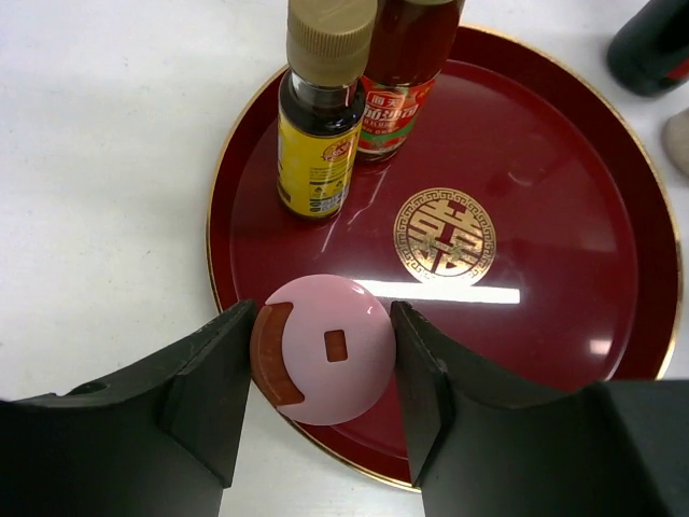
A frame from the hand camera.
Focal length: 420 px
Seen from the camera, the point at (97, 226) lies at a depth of 25.7 centimeters.
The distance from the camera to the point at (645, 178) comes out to 28.7 centimeters.
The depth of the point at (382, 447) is 24.2 centimeters.
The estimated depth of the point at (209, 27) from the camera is 29.9 centimeters.
